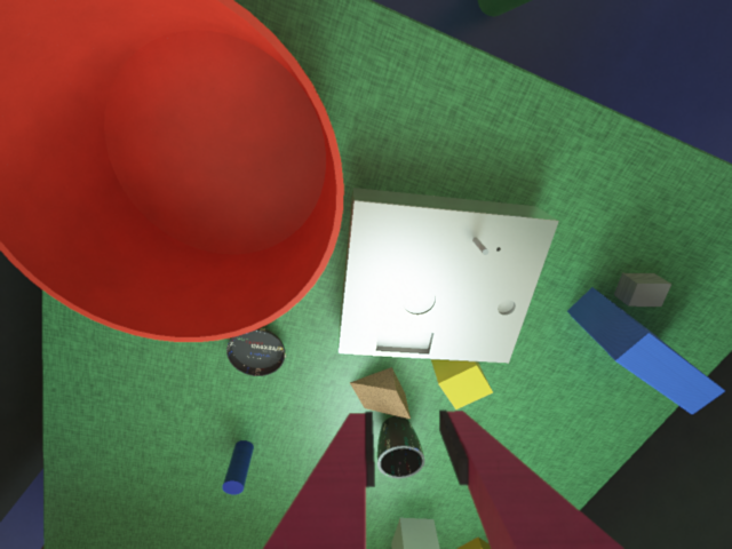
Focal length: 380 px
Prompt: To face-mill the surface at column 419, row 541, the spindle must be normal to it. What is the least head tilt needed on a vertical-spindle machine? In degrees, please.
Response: 90

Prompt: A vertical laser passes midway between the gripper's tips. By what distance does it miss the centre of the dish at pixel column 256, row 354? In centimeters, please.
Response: 24.8

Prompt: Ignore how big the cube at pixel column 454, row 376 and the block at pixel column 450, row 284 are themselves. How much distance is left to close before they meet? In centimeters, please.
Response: 0.6

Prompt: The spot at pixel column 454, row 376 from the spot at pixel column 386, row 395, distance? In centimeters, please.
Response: 9.1

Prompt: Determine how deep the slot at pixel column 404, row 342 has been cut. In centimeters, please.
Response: 1.1

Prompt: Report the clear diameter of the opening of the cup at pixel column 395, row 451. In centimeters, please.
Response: 5.6

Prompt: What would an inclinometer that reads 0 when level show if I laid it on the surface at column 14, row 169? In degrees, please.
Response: 86

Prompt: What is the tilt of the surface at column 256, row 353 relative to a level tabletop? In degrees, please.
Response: 0

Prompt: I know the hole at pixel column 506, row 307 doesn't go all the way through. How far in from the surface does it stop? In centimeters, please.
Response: 0.5

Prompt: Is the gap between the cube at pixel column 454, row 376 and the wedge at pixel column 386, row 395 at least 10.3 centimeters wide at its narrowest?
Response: no

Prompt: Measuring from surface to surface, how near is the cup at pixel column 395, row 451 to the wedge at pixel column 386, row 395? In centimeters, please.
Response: 2.5

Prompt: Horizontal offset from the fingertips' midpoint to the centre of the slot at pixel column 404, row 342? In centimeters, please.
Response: 17.9

